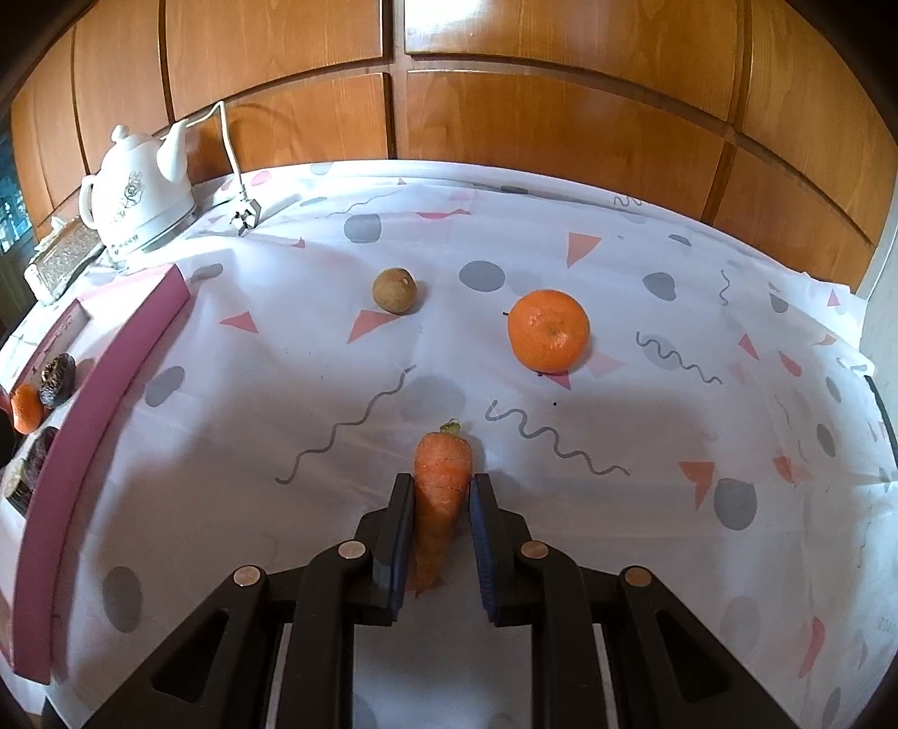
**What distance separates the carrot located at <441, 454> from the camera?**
~0.117 m

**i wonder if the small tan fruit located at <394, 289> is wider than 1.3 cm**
yes

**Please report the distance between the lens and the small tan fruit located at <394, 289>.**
~0.184 m

